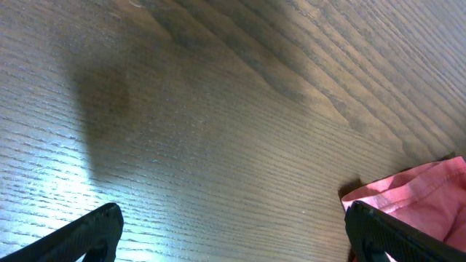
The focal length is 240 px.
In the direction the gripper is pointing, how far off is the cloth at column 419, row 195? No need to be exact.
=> approximately 13 centimeters
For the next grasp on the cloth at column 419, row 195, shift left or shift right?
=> right
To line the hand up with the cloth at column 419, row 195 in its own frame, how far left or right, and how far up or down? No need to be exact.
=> 20 centimeters right and 10 centimeters down
